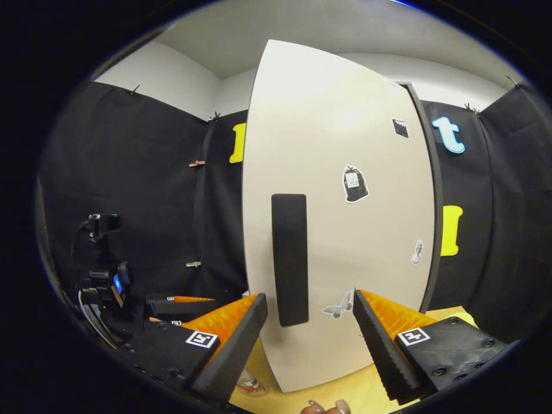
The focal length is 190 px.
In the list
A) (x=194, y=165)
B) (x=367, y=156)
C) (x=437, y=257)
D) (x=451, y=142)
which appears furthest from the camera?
(x=194, y=165)

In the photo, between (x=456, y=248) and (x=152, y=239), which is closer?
(x=456, y=248)

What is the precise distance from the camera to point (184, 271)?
0.937m

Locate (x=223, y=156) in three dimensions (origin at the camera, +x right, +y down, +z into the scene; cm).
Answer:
(-32.8, -34.7, 106.6)

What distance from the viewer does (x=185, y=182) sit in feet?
3.355

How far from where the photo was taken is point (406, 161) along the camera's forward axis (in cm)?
23.1

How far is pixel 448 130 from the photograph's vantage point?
585 mm

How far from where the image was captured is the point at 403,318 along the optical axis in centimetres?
7.0

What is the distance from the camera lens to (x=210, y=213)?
42.32 inches

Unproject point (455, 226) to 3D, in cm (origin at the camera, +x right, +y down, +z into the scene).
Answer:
(89.8, 11.1, 59.8)

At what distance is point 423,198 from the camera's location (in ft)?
0.799

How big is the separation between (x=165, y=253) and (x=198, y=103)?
49.15 inches

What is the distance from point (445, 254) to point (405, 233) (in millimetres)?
811

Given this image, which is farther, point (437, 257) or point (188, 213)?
point (188, 213)

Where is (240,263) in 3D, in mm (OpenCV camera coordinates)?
(-214, 358, 995)

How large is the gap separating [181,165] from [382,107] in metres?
1.080

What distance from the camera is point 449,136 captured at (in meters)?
0.586

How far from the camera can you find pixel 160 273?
2.939 feet

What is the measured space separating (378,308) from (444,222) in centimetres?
93.3

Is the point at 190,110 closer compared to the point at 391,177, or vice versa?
the point at 391,177

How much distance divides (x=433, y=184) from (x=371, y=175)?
0.190 metres

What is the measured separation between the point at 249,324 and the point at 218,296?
1.143 meters

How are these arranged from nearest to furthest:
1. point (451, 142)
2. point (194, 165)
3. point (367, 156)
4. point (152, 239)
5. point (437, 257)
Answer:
point (367, 156) < point (437, 257) < point (451, 142) < point (152, 239) < point (194, 165)
